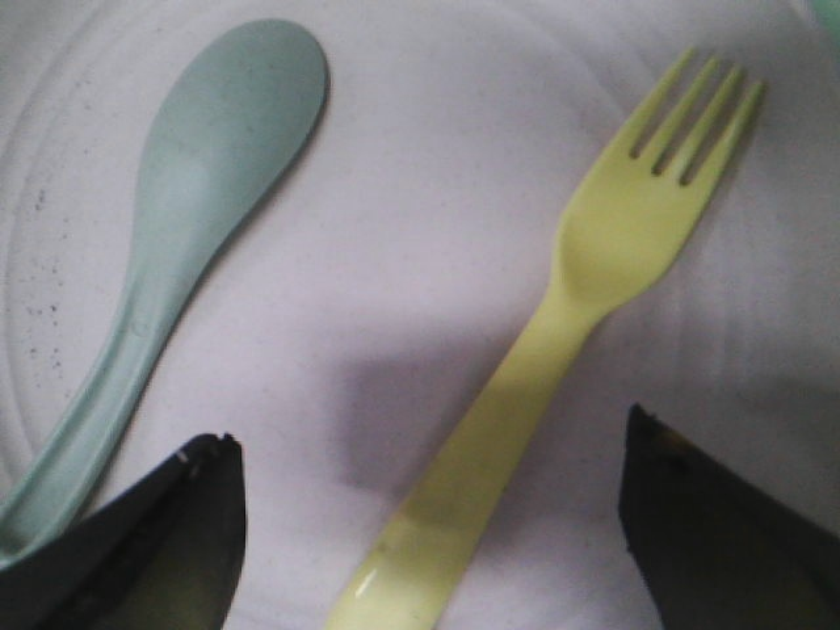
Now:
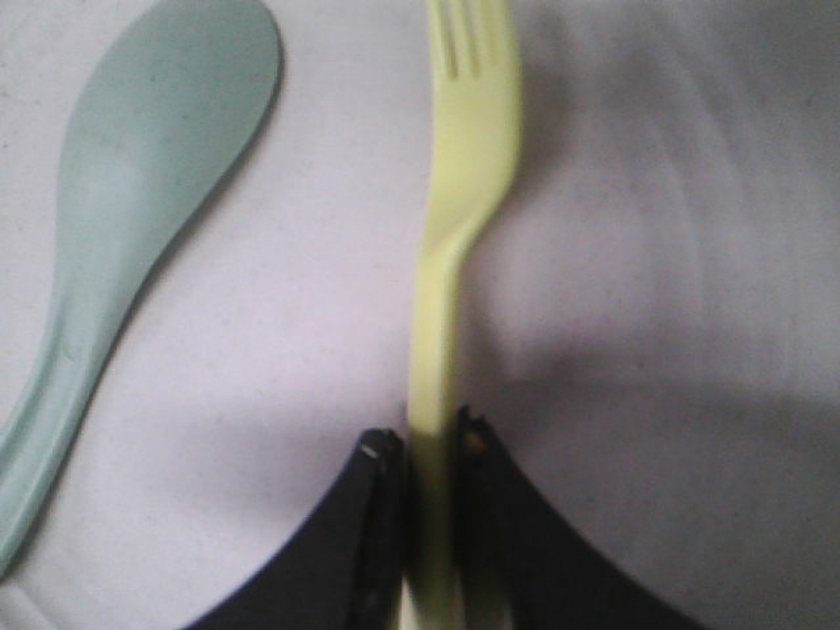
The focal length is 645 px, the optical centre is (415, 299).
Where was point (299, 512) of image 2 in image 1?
[334, 470]
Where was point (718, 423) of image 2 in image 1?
[693, 391]
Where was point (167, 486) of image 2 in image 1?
hidden
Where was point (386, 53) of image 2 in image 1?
[417, 79]
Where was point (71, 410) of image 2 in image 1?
[136, 379]
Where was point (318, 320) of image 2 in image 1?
[353, 304]
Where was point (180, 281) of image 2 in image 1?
[235, 269]
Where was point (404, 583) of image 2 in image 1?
moved
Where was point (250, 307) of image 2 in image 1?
[294, 292]
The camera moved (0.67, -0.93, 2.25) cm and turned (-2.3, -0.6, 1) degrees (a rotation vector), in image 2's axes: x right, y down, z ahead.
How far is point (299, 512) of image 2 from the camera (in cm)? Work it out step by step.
In image 1: (334, 470)
Lens distortion: small
Corrected for the turn = (334, 470) rotated by (2.3, 0.6, -1) degrees = (344, 444)
Shift in y = 444 - 512 = -68 px
Pixels from centre = 444 - 299 = 145 px
Depth = (focal length · move down - pixels from centre · move ahead) / shift = (645 · (-0.93) - 145 · 2.25) / (-68) = (-599.85 - 326.25) / (-68) = -926.1 / (-68) = 13.6 cm
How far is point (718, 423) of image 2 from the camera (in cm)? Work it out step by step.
In image 1: (693, 391)
Lens distortion: small
Corrected for the turn = (693, 391) rotated by (2.3, 0.6, -1) degrees = (701, 360)
Shift in y = 360 - 423 = -63 px
Pixels from centre = 360 - 299 = 61 px
Depth = (focal length · move down - pixels from centre · move ahead) / shift = (645 · (-0.93) - 61 · 2.25) / (-63) = (-599.85 - 137.25) / (-63) = -737.1 / (-63) = 11.7 cm
